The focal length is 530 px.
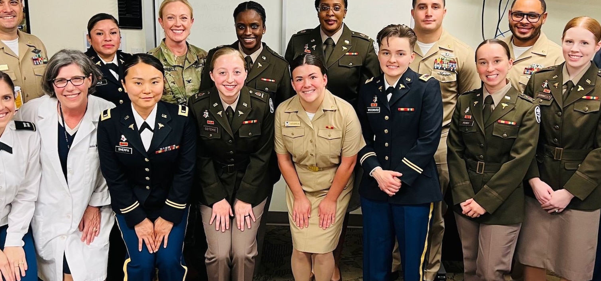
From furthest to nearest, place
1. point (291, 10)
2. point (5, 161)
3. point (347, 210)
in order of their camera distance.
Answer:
point (291, 10) → point (347, 210) → point (5, 161)

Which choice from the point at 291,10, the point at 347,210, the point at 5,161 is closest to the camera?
the point at 5,161

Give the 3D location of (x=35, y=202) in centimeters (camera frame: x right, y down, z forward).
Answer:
(-128, 30, 257)

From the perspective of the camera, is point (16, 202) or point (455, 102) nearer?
point (16, 202)

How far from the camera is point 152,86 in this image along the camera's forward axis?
8.44 ft

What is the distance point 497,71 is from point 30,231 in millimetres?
2343

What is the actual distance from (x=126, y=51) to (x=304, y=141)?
1997mm

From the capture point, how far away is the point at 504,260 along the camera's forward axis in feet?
8.14

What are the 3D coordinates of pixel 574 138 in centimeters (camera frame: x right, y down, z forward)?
(127, -1, 242)

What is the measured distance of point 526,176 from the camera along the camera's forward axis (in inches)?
99.1

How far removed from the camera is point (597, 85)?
2.37 metres

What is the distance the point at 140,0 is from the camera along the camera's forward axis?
3.90m

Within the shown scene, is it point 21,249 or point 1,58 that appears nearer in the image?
point 21,249

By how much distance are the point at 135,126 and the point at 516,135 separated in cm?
181

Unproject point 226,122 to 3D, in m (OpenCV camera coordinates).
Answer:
(-0.38, -0.09, 2.69)

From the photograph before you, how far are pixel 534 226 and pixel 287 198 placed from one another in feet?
4.08

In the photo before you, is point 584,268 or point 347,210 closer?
point 584,268

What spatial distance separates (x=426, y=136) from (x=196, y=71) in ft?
4.68

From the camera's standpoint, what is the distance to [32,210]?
2506 mm

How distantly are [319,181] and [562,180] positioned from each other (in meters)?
1.17

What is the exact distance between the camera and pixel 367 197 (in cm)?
267

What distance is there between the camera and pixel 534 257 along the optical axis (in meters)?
2.51

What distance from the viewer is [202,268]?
3141 mm
